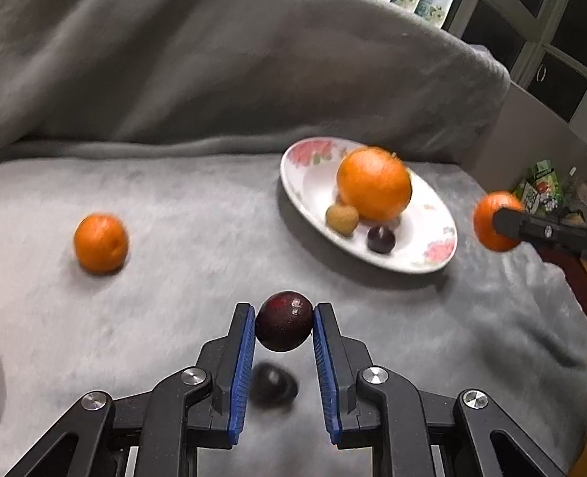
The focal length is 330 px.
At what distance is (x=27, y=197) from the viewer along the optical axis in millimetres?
194

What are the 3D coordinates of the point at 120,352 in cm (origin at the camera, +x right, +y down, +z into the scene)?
(-9.4, 6.3, 15.5)

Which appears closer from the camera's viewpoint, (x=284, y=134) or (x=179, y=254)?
(x=179, y=254)

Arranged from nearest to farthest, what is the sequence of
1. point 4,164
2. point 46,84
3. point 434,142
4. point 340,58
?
1. point 46,84
2. point 4,164
3. point 340,58
4. point 434,142

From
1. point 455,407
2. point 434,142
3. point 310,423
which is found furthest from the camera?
point 434,142

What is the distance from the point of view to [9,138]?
19.6cm

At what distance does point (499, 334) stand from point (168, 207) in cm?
30.2

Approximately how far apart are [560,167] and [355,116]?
851 mm

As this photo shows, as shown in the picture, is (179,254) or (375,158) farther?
(375,158)

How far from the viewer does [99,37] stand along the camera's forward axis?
181mm

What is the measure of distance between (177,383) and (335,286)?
173 mm

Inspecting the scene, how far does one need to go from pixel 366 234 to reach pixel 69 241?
23.9 centimetres

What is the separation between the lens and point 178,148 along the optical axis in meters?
0.296

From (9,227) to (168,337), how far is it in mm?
147

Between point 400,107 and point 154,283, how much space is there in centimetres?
34.3

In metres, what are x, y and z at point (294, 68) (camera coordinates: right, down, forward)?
(0.001, -0.159, 0.280)

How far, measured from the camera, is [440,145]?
44.9 centimetres

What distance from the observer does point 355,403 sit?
0.242 feet

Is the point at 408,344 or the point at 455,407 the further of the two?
the point at 408,344

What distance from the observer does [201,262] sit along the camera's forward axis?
0.216 metres

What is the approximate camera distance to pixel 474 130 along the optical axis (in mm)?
454

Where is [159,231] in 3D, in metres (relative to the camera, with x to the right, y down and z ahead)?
(-0.096, -0.005, 0.222)

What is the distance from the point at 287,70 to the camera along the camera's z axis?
10.98 inches
